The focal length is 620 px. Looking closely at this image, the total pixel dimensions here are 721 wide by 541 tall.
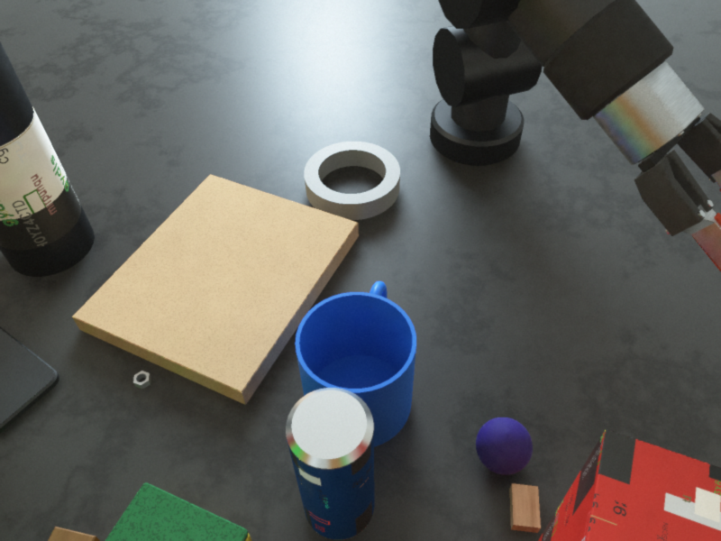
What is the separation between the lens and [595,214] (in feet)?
2.202

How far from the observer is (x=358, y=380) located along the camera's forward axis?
0.537 metres

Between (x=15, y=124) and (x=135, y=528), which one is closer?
(x=135, y=528)

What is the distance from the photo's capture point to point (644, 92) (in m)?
0.379

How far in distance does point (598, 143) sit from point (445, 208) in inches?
8.82

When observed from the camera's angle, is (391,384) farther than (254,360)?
No

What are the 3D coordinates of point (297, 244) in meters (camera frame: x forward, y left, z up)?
(0.621, 0.063, 0.026)

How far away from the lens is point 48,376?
21.32 inches

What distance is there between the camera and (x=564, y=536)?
0.342 m

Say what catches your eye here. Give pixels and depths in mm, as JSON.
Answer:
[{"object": "block", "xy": [524, 508], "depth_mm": 456}, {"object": "box", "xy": [221, 285], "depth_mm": 588}, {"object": "can", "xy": [333, 461], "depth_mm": 355}]

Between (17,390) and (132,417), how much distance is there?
10.6 centimetres

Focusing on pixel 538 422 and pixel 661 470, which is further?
pixel 538 422

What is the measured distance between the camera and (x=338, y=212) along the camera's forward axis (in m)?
0.667

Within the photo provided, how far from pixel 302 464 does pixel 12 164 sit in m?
0.377

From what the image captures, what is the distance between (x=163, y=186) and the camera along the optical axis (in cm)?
71.6

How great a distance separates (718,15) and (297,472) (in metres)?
0.965

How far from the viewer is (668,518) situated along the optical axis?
285mm

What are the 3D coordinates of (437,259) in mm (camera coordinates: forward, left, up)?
(633, -79, 12)
